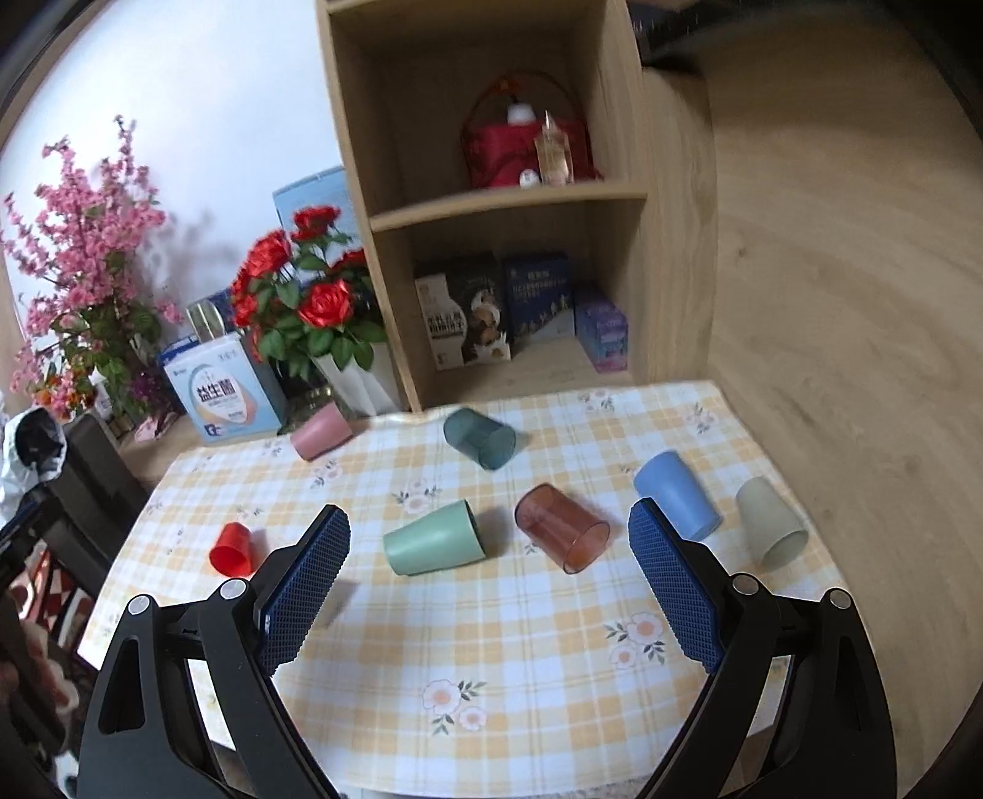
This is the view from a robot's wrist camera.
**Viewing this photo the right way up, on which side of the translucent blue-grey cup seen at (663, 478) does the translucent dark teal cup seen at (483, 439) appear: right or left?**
left

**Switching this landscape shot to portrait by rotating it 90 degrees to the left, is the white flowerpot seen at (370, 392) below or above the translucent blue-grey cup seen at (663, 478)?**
below

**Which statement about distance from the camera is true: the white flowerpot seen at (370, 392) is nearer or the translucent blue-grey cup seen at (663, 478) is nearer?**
the translucent blue-grey cup is nearer

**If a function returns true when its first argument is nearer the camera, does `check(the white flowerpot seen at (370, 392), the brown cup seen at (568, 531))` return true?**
no

